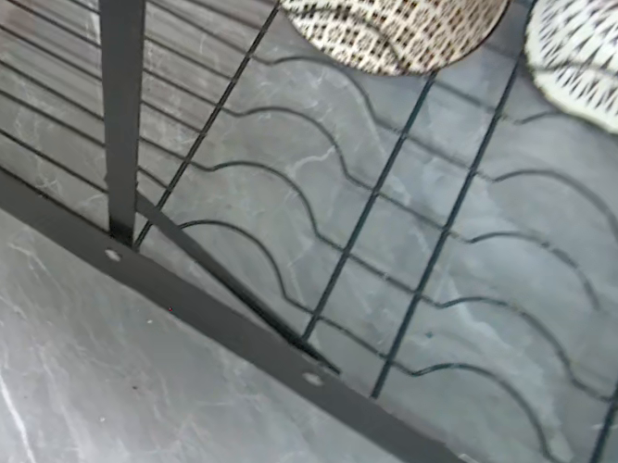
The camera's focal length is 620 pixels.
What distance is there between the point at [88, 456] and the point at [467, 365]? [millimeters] 186 mm
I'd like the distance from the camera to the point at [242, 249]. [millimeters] 333 mm
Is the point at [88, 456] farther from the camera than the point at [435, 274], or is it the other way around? the point at [435, 274]
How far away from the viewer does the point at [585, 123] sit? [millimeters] 403 mm
